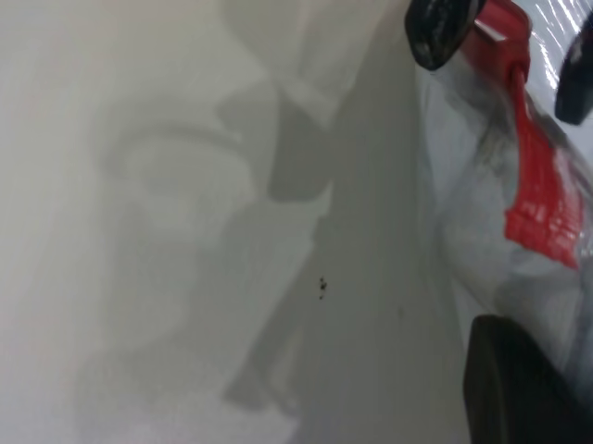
Input: Roughly how far is the spot at pixel (x=57, y=191) from the spot at pixel (x=120, y=191) in the actual scene? Reply in plain English.
Output: About 0.7 in, straight-line.
Input: Checking: how far is the spot at pixel (x=57, y=191) from my camera right now? Reply in plain English.
Output: Its depth is about 7.2 in.
Input: What is the true 3D distance from the spot at pixel (x=81, y=334) to the spot at pixel (x=100, y=213)? Reply in plain English.
Output: I'd say 1.5 in.
